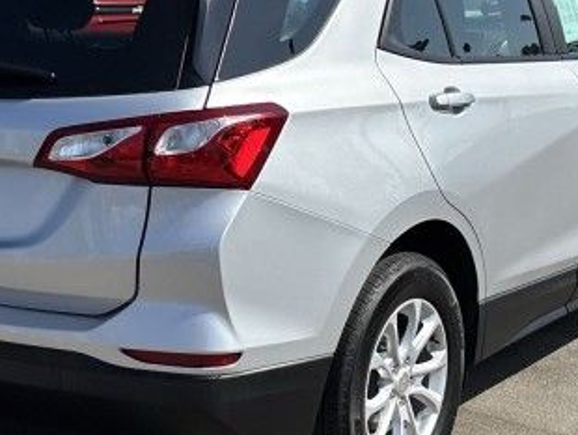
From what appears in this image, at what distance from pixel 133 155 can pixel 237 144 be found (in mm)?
263

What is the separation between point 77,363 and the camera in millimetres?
3602

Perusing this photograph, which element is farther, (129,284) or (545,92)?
(545,92)

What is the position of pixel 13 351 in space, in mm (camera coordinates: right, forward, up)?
(-710, 3674, -347)

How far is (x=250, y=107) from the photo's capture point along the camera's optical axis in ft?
11.9

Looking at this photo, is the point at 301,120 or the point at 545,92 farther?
the point at 545,92

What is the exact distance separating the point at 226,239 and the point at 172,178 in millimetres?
203

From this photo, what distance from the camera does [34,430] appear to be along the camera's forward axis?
4.91 m

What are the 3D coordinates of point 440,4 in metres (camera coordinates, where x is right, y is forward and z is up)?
(0.48, 4.51, 0.67)

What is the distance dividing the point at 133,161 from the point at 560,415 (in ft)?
7.38

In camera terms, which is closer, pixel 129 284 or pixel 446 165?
pixel 129 284

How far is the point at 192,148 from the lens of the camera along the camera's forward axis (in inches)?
139

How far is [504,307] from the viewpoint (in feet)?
15.5

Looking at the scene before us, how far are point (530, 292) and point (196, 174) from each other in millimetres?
1718

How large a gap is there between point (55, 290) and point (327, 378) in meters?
0.78

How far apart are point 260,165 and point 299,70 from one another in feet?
1.18

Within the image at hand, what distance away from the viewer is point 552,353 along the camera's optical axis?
230 inches

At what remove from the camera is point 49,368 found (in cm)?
363

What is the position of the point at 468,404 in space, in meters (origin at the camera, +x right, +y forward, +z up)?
(0.66, 5.23, -0.68)

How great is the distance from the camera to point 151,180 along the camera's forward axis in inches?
139

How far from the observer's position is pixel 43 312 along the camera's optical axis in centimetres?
368
